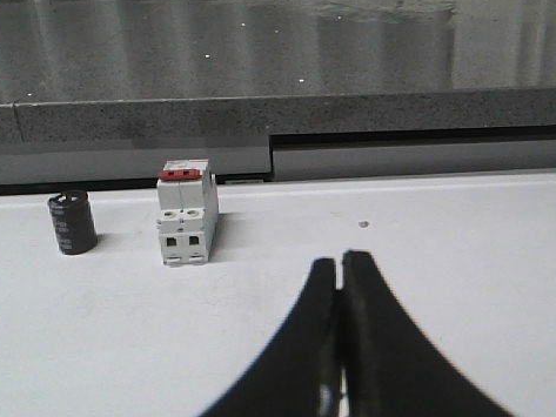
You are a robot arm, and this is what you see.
[INFO] the black cylinder @ column 72, row 220 tip-to-tip length (millimetres): 52
[INFO] the white red-topped switch block @ column 187, row 189 observed depth (millimetres): 452
[INFO] camera depth of the black cylinder @ column 72, row 220 (millimetres): 466
